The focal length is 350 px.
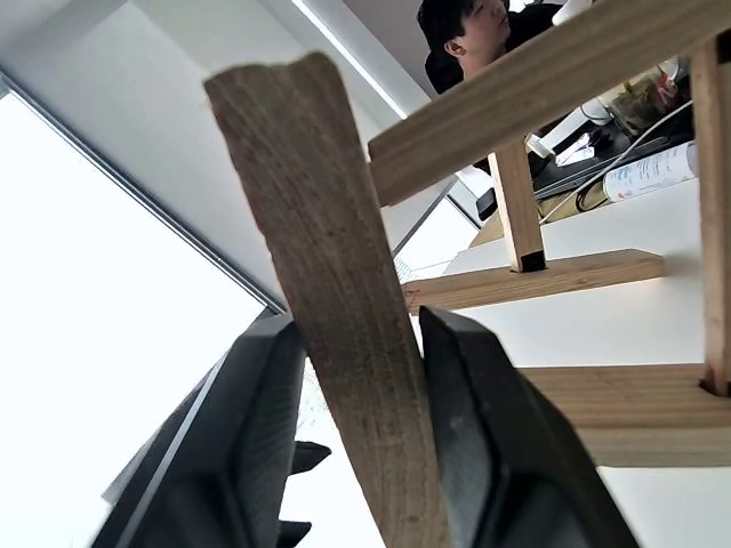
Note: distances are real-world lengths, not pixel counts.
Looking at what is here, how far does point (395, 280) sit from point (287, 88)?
0.05m

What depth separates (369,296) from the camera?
8.4cm

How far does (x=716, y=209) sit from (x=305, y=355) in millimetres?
120

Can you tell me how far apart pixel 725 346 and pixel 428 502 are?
0.10 metres

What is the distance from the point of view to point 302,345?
0.09 meters

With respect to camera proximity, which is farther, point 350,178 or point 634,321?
point 634,321

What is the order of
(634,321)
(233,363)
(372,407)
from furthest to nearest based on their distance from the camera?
(634,321) → (372,407) → (233,363)

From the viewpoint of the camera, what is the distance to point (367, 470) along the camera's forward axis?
3.84 inches

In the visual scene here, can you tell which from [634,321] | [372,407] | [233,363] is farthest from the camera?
[634,321]

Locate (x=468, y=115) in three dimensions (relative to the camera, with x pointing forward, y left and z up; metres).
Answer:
(0.088, -0.026, 0.045)

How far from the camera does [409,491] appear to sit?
3.85 inches

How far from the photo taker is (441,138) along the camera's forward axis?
90 mm

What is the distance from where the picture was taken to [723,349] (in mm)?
103

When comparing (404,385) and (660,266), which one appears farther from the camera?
(660,266)

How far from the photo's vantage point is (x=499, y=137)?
8.7cm

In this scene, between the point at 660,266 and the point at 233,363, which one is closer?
the point at 233,363

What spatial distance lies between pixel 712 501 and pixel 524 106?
219mm

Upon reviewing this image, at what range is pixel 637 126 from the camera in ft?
1.44

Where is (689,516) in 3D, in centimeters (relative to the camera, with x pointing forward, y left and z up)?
(17.2, -16.6, -11.4)

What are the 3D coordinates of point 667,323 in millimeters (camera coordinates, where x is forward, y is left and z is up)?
(252, -221, -22)

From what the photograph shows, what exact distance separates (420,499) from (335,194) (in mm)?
86

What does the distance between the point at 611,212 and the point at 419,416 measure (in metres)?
0.43

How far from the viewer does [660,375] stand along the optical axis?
126mm
